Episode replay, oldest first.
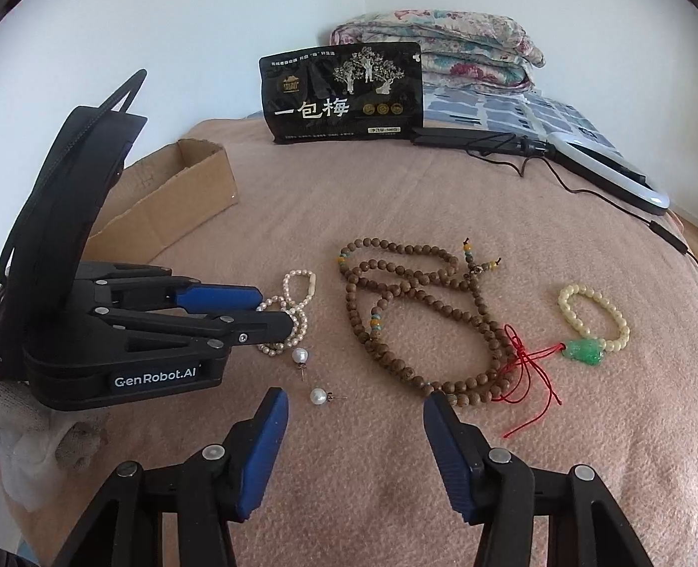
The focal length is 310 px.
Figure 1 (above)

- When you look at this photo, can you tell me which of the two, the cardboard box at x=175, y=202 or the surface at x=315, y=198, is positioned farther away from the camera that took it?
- The surface at x=315, y=198.
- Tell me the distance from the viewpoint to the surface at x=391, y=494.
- 114 millimeters.
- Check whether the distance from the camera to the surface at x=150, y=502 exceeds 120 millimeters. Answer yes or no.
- No.
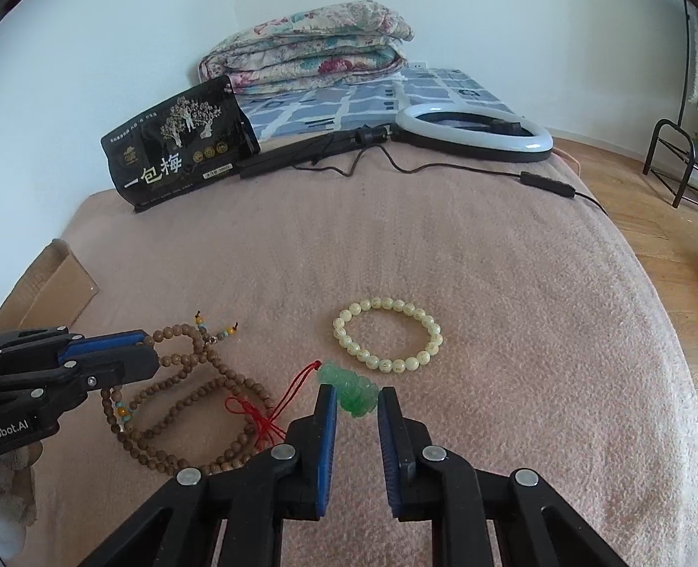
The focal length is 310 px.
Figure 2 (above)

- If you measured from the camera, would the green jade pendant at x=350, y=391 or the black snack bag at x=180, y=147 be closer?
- The green jade pendant.
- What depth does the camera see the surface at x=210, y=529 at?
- 53 millimeters.
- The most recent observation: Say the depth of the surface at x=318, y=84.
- 912 millimeters.
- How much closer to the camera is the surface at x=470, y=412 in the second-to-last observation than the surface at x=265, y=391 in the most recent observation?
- 33 millimeters.
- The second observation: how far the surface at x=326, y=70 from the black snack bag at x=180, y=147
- 744 millimeters.
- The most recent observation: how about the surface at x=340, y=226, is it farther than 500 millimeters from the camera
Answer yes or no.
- No.
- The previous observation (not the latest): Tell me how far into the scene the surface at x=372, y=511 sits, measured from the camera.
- 109 millimeters.
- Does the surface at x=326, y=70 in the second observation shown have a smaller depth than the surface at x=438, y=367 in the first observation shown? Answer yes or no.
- No.
